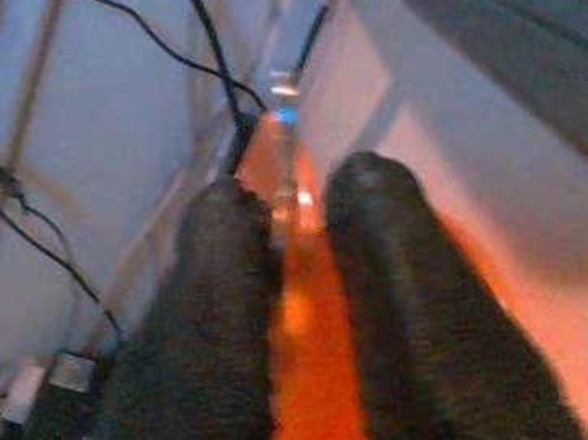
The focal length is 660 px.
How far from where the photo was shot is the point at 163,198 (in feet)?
1.895

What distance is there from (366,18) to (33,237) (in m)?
0.361

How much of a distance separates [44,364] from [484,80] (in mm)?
530

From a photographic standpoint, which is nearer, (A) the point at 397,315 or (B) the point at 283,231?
(A) the point at 397,315

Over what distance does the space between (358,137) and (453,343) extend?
0.291m

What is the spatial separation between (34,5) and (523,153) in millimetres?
408

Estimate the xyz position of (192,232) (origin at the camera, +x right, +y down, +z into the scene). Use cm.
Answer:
(-1.3, 0.2, 8.5)

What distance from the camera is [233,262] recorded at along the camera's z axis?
2.99 inches

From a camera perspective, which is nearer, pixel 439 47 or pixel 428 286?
pixel 428 286

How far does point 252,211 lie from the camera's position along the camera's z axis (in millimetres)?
88

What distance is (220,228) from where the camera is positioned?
83 millimetres

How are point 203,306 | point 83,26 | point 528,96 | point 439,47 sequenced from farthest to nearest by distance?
point 83,26 → point 439,47 → point 528,96 → point 203,306

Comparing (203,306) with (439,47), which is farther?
(439,47)

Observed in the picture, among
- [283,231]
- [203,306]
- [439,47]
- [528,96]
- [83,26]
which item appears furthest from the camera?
[83,26]

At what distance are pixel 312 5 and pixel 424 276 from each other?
466 millimetres

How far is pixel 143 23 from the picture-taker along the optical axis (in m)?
0.494

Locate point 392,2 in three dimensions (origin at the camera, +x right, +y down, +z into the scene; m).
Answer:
(0.056, -0.124, 0.376)

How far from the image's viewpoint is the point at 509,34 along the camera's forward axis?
22.5 centimetres

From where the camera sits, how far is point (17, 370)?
0.668 metres

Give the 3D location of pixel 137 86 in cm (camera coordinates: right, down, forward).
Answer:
(-12.7, -10.6, 52.1)

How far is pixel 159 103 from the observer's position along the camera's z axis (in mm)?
531

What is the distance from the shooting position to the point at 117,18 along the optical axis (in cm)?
49.2

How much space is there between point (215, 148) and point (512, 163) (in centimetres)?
38.3
